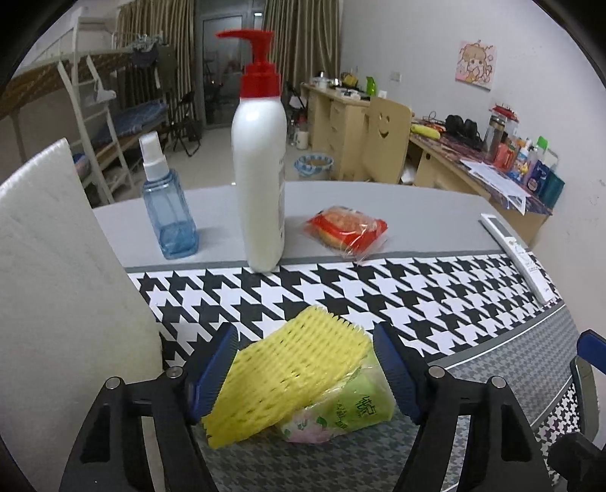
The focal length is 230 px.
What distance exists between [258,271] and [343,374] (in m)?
0.126

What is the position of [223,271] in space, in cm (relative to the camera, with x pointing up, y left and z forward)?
(-0.8, 7.8, 21.4)

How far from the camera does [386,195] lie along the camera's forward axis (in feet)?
1.094

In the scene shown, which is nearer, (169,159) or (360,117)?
(360,117)

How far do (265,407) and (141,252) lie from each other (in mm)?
225

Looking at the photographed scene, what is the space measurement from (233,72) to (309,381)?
3912mm

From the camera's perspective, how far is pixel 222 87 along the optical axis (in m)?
2.631

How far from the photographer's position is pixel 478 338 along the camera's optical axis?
0.175 metres

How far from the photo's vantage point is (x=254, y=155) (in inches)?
5.29

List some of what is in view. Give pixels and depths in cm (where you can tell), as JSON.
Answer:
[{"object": "yellow foam net", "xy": [288, 373]}, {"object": "white pump bottle", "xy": [261, 163], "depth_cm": 14.0}, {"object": "green tissue pack", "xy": [352, 411], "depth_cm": 11.3}]

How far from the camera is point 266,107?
4.88 inches

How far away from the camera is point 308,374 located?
11.8cm

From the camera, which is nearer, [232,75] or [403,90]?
[403,90]

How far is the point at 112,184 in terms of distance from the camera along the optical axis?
1.349m

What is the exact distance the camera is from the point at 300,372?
0.121 meters

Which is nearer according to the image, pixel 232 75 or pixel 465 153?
pixel 465 153

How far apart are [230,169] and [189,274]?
2.094 metres

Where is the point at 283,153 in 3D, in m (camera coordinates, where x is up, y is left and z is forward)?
(0.078, 0.015, 0.153)
